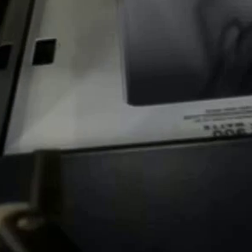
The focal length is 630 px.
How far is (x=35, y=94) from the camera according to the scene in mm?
227

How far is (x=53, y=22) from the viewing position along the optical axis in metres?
0.28

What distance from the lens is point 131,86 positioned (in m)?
0.23

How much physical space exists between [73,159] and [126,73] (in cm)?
5.3

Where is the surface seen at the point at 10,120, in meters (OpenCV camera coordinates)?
(-0.040, -0.002, 0.215)

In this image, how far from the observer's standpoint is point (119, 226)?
0.20 m

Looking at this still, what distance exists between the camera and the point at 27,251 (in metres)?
0.11

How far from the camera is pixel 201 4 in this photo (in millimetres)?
388

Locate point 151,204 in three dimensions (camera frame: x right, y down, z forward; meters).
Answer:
(0.008, 0.025, 0.200)

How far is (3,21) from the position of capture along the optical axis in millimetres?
233

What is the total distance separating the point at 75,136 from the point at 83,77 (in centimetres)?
3.8

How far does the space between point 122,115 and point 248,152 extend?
0.04 meters

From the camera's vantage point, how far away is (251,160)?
0.627 feet

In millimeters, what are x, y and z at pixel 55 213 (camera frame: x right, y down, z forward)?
(-15, 19, 132)

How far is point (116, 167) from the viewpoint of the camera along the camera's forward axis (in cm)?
19.3
